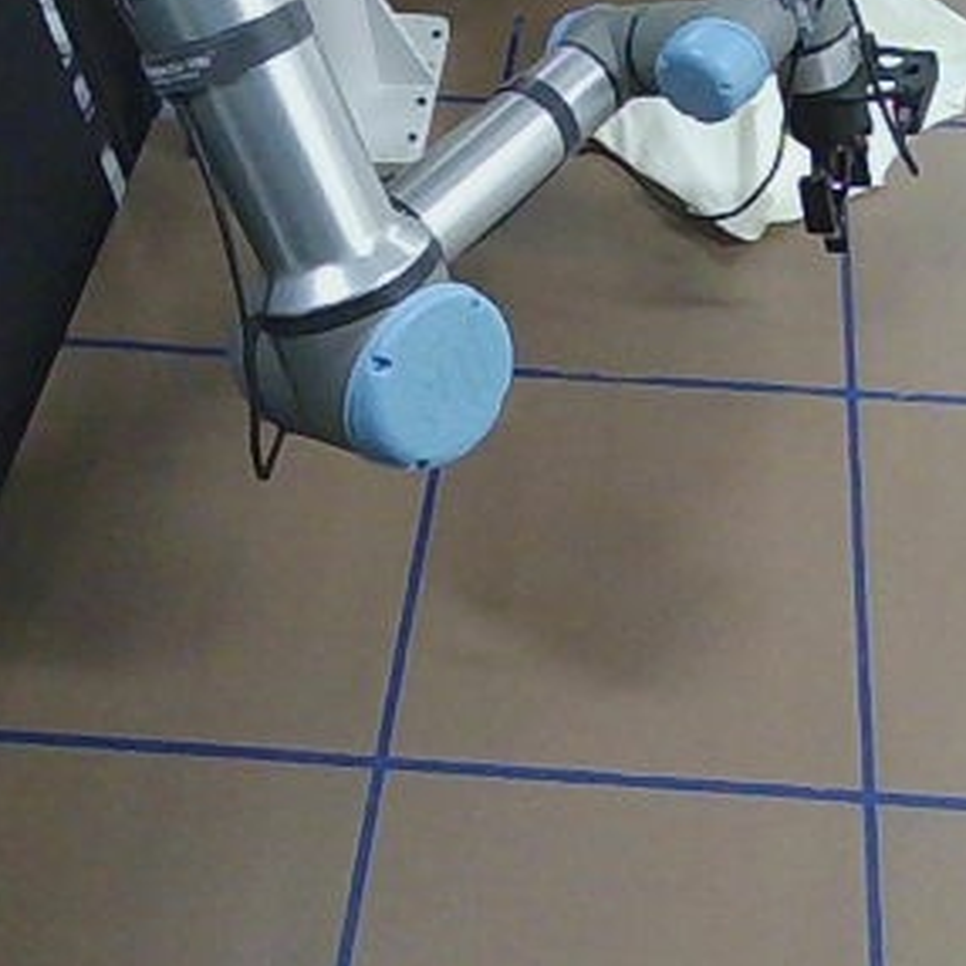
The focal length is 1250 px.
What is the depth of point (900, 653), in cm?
107.9
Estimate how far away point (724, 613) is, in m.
1.098
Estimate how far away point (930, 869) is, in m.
0.972
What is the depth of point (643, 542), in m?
1.141
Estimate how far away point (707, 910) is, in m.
0.956
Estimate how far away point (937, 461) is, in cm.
119.1
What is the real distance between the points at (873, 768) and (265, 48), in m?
0.719
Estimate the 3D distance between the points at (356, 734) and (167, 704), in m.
0.165
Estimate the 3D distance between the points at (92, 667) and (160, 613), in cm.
6.9
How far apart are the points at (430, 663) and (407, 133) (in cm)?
64.2
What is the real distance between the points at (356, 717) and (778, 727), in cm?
35.2
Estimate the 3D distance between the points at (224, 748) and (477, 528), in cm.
28.6
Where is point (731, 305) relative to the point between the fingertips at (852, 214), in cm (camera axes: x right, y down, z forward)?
-10.9, 8.0, 9.5
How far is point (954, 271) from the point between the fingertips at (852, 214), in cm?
18.3
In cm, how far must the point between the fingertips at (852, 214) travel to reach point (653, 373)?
24.9
